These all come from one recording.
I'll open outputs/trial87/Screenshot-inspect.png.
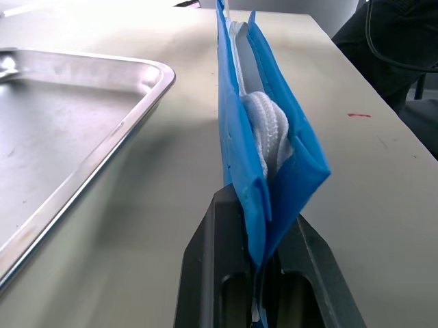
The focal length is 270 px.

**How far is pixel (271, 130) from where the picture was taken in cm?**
7.2 cm

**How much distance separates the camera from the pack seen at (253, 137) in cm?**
7.3 cm

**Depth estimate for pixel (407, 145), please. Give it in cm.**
20.1 cm

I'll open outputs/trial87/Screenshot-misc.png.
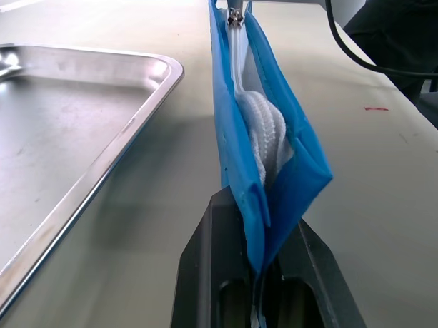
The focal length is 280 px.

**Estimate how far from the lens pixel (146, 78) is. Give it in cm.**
26.2 cm

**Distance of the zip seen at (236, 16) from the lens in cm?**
11.7 cm

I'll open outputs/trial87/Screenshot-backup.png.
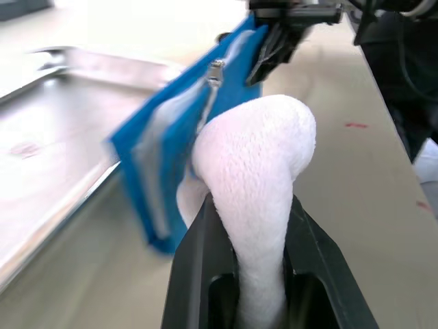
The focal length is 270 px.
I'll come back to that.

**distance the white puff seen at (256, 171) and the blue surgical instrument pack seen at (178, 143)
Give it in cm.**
6.4 cm

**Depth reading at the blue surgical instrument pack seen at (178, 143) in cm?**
11.8 cm

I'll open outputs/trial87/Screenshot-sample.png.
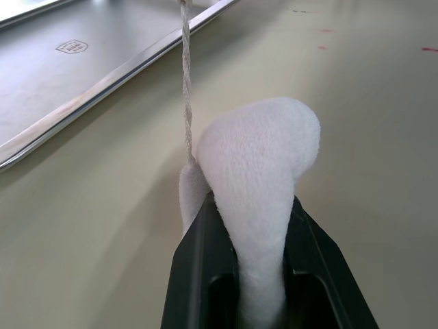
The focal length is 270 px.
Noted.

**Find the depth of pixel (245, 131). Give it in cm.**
7.2 cm

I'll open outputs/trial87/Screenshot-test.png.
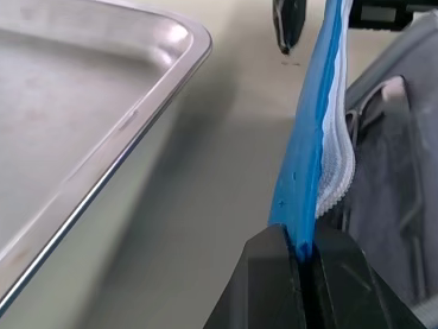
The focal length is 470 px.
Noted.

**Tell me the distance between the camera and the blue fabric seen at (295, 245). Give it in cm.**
8.1 cm

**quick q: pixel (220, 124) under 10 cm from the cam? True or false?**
False

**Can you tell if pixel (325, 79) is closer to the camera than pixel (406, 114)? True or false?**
True

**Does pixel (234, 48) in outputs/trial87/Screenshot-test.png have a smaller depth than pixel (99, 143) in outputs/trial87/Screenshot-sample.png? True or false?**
False

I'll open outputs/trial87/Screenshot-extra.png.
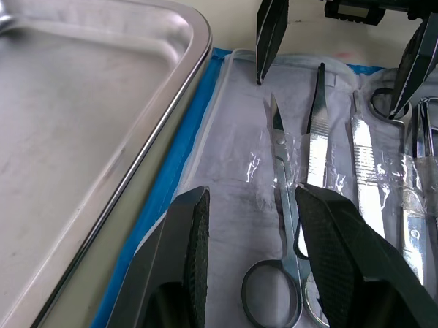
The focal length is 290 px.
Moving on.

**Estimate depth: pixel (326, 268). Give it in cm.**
7.4 cm

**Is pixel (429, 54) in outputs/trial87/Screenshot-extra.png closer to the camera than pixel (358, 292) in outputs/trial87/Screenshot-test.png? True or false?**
False

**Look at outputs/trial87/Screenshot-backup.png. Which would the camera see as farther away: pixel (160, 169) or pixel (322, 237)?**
Pixel (160, 169)

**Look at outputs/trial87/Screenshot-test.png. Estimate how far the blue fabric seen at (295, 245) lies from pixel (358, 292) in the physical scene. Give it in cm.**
1.8 cm

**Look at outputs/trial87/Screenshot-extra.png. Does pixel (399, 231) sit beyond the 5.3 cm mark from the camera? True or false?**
True

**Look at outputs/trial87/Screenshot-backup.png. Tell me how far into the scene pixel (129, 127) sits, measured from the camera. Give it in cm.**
10.5 cm

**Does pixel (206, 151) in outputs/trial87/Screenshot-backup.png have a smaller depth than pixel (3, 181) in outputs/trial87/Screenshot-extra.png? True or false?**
True

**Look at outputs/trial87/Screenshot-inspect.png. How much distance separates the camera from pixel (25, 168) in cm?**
17.3 cm

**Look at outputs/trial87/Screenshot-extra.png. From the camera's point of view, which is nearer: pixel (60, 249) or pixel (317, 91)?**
Pixel (60, 249)

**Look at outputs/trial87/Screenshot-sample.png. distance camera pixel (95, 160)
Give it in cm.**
13.6 cm

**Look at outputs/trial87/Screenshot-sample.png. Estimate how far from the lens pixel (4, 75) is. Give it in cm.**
20.2 cm

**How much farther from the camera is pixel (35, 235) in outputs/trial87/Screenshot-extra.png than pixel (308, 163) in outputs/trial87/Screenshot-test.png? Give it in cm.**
4.6 cm

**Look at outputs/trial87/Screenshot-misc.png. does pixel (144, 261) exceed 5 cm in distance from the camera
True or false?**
True

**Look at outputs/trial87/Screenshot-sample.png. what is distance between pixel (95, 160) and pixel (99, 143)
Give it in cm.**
1.2 cm

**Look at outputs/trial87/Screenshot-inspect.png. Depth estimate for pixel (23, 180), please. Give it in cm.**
16.4 cm

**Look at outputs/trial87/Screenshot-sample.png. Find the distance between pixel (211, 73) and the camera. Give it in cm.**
18.6 cm

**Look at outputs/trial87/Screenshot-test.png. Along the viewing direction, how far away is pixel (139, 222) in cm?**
18.5 cm

